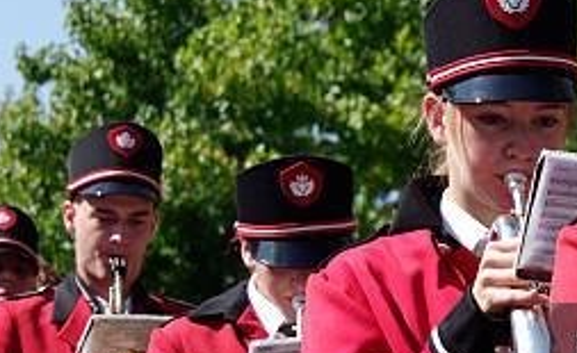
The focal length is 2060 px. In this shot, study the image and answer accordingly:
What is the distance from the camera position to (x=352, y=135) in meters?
23.0

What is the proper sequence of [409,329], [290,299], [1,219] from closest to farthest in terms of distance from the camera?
[409,329], [290,299], [1,219]

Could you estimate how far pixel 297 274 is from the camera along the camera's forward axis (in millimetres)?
6393

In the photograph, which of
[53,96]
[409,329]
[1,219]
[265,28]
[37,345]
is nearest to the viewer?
[409,329]

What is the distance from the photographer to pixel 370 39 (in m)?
23.1

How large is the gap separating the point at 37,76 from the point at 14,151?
7.05 feet

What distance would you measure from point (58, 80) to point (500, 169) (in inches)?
1141

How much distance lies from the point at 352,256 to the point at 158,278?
24.9 meters

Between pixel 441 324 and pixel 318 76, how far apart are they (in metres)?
19.6

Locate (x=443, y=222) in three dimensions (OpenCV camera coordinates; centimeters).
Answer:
(36, 10, 473)

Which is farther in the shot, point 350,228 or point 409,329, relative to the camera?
point 350,228

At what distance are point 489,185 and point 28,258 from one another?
18.4 ft

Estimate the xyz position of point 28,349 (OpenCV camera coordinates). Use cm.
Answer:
(-95, 63, 760)

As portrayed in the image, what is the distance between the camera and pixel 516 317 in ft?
12.6

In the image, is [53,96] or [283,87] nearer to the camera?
[283,87]

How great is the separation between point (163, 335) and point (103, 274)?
1219 millimetres

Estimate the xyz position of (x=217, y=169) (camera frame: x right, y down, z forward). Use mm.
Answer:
(-924, -89, 27177)

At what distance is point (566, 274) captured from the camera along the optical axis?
3.54 meters

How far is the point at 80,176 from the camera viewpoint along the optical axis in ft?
25.6

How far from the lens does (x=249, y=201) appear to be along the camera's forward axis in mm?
6471

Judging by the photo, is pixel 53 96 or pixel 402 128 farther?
pixel 53 96

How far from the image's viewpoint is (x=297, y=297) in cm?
625

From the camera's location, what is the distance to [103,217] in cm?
767
